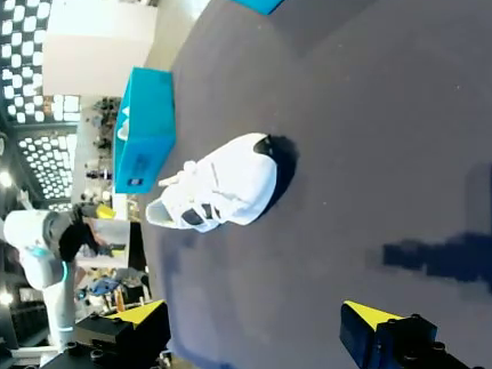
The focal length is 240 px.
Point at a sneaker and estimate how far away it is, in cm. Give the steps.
Location: (215, 194)
Opposite edges: (199, 160), (229, 222)
Size in pixels = √((229 − 199)² + (222 − 160)²) = 69 px
Actual size ≈ 9.8 cm
Distance from the camera = focal length × actual size / size in pixels = 240 × 9.8 / 69 = 34.1 cm
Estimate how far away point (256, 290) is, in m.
0.372
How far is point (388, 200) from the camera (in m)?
0.204
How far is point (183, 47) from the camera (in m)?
0.594
